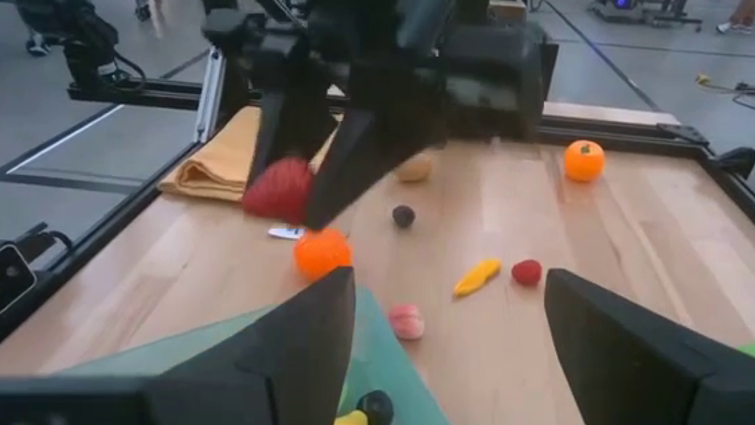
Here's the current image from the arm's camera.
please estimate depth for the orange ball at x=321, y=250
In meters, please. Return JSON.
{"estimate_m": 0.389}

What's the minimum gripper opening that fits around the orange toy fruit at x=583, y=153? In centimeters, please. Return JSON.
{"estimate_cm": 4.8}

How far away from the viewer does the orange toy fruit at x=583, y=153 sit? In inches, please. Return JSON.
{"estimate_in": 22.1}

